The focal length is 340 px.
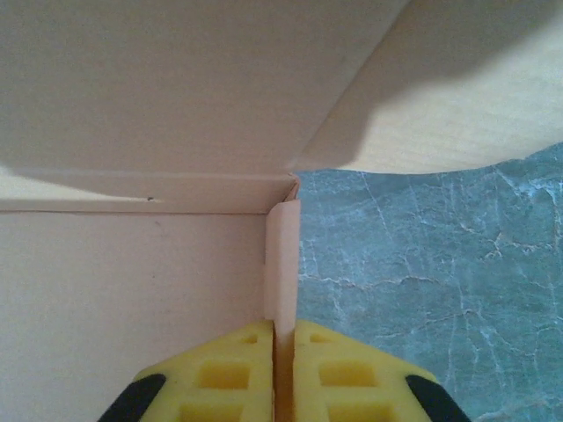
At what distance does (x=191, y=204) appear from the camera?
11.1 centimetres

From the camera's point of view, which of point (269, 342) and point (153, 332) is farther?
point (153, 332)

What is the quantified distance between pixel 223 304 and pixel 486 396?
0.111m

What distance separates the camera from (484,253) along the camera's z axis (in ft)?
0.470

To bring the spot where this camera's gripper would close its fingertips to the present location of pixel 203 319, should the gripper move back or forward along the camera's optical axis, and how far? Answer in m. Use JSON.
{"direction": "forward", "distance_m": 0.023}

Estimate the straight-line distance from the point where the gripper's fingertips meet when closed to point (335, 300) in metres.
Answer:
0.039

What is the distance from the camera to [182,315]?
11.5cm

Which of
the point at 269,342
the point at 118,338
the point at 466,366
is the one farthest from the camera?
the point at 466,366

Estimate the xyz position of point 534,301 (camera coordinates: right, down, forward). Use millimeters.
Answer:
(107, 40, 146)

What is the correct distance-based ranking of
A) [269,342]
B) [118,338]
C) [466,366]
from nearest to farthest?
[269,342] → [118,338] → [466,366]

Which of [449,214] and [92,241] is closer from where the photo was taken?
[92,241]

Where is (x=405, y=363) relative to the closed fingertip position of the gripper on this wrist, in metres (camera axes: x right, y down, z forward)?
(0.024, -0.004, -0.025)

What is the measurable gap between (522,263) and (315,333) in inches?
4.53

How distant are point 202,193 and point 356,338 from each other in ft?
0.255

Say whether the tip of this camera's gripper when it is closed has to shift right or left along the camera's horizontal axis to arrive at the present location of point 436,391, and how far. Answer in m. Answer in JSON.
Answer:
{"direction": "right", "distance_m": 0.026}

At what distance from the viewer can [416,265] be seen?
13.6cm

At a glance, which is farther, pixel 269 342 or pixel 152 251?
pixel 152 251

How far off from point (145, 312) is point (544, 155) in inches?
7.13

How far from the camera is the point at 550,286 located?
5.84 inches

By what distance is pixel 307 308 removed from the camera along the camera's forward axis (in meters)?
0.125

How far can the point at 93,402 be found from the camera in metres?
0.109

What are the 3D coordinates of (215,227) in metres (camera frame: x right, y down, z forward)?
(-0.024, 0.007, 0.121)

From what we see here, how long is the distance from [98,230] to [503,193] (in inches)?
6.40

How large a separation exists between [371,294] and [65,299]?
10.7 centimetres

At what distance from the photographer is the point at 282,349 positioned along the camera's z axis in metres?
0.082

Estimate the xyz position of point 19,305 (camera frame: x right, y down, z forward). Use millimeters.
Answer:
(-85, 31, 109)

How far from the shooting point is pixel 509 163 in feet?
0.498
